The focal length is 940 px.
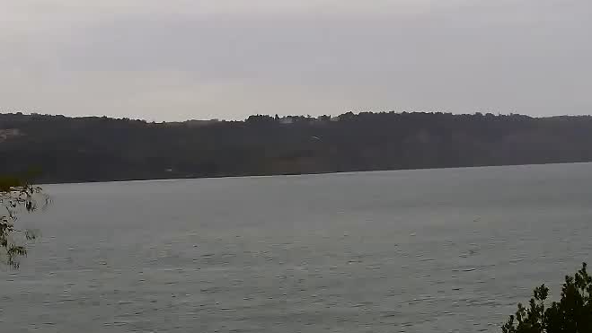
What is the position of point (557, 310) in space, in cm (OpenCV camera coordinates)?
(573, 315, 2048)

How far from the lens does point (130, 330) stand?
239 feet

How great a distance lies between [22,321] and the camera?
7987 centimetres

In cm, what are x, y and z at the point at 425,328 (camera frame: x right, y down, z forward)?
(938, 1176, 6799)

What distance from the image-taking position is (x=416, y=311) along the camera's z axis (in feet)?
249

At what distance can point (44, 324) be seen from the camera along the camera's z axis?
78.4 m

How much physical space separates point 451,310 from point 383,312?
5525 millimetres

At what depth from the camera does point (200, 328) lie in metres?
72.6

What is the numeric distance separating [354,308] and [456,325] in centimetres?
1309

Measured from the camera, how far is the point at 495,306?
74.9 metres

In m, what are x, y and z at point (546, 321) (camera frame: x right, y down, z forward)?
(5.55, 3.44, 20.69)

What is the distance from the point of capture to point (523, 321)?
71.1 ft

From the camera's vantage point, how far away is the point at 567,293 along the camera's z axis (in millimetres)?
20399

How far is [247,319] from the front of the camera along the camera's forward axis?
250ft
